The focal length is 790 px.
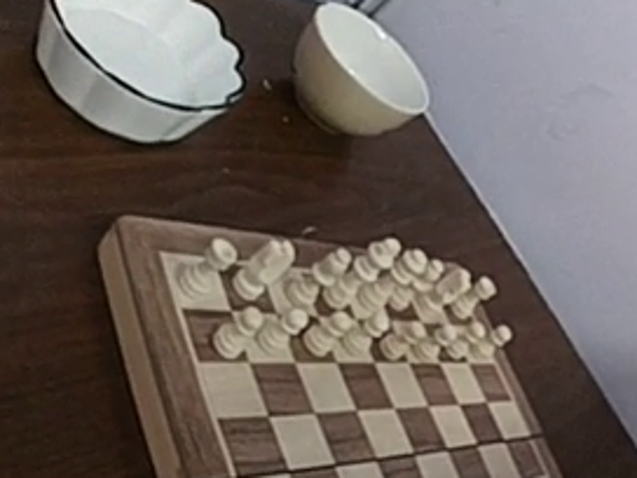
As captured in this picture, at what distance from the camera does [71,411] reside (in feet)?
1.092

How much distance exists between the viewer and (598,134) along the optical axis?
2.389 feet

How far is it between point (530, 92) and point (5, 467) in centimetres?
63.0

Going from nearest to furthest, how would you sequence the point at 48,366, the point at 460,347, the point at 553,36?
the point at 48,366, the point at 460,347, the point at 553,36

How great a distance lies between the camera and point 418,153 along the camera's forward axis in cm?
71.7

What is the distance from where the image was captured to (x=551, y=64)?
75.4cm

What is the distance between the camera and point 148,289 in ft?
1.223

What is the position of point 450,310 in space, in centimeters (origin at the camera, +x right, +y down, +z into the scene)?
(9.1, 4.9, 53.6)

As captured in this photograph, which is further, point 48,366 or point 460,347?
point 460,347

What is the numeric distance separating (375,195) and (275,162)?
9.9 cm

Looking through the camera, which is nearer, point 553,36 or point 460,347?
point 460,347

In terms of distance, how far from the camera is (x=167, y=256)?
394mm

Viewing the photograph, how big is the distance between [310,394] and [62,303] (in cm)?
13.3

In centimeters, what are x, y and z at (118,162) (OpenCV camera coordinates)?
(-11.6, -4.6, 45.0)

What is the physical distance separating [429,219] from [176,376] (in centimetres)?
34.7

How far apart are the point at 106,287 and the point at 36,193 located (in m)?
0.063

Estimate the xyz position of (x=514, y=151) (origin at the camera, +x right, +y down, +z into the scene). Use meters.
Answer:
(0.196, -0.092, 0.786)

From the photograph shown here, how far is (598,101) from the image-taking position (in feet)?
2.380

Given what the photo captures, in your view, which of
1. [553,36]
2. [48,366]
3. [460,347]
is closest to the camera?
[48,366]

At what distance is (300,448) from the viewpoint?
37.0cm

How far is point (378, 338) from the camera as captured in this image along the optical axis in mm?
465

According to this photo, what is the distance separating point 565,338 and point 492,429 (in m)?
0.242
